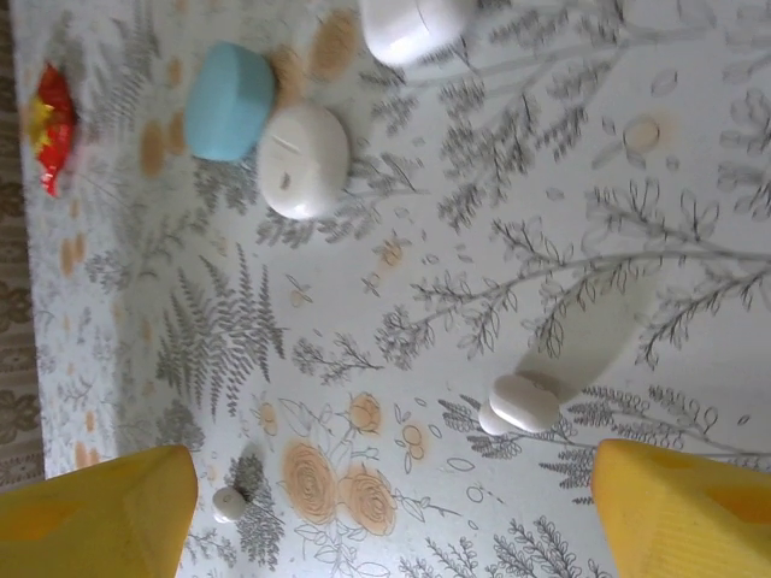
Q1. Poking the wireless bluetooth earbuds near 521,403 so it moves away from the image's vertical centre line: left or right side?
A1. left

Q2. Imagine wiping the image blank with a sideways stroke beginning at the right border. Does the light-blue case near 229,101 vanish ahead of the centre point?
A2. no

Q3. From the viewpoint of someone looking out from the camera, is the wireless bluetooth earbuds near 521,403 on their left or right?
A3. right

